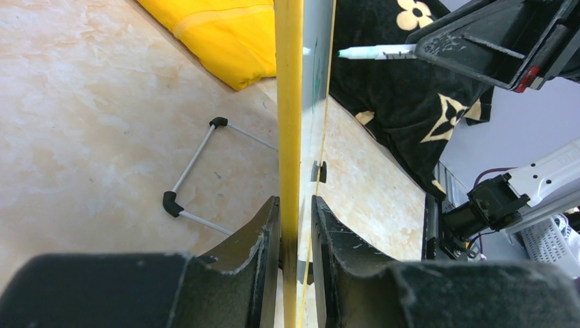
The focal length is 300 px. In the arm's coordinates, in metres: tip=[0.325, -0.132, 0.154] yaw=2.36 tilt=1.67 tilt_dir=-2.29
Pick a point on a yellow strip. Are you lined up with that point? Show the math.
Yellow strip: pixel (295, 14)
Where the gripper would land, going straight down: (196, 302)
Gap right in the image ≈ -0.050 m, after correcting for the viewing angle (in raw pixels, the point is right of the landing spot)
Gap up in the image ≈ -0.014 m, after correcting for the viewing angle (in raw pixels, the point is above the landing spot)
Image right, in the arm's axes = (cos(yaw), sin(yaw)) = (cos(2.36), sin(2.36)) = (-0.710, 0.704)
Image up, in the arm's axes = (-sin(yaw), cos(yaw)) = (-0.704, -0.710)
Move = gap right × image right + gap up × image up = -0.050 × (-0.710, 0.704) + (-0.014) × (-0.704, -0.710) = (0.045, -0.025) m
Target = tip + move = (0.325, -0.132) + (0.045, -0.025) = (0.370, -0.157) m
Distance to move = √(0.045² + (-0.025)²) = 0.051 m
Lined up (within 0.02 m)? 0.051 ≥ 0.02, so no
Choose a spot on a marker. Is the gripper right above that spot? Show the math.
Marker: pixel (389, 51)
Where the gripper would land, going straight down: (196, 302)
Gap right in the image ≈ 0.045 m
Gap up in the image ≈ 0.122 m
Image right, in the arm's axes = (cos(yaw), sin(yaw)) = (cos(2.36), sin(2.36)) = (-0.710, 0.704)
Image up, in the arm's axes = (-sin(yaw), cos(yaw)) = (-0.704, -0.710)
Move = gap right × image right + gap up × image up = 0.045 × (-0.710, 0.704) + 0.122 × (-0.704, -0.710) = (-0.118, -0.055) m
Target = tip + move = (0.325, -0.132) + (-0.118, -0.055) = (0.207, -0.187) m
Distance to move = √((-0.118)² + (-0.055)²) = 0.130 m
Lined up (within 0.02 m)? 0.130 ≥ 0.02, so no
